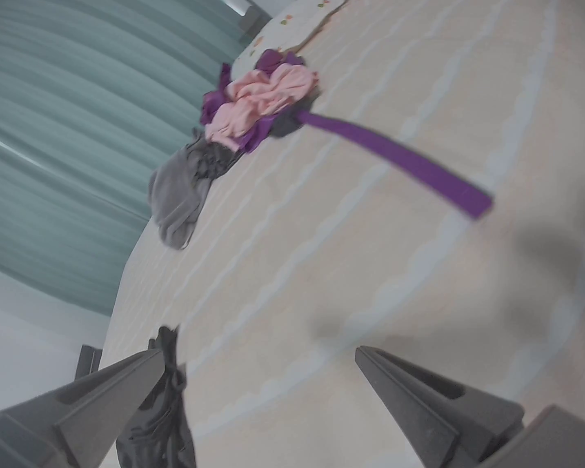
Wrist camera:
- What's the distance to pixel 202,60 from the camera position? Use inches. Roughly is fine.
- 43 inches
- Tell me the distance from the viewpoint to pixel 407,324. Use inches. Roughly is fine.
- 4 inches
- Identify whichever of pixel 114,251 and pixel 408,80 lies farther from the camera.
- pixel 114,251
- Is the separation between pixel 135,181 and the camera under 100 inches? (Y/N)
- Y
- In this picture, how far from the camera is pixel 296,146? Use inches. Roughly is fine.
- 11 inches
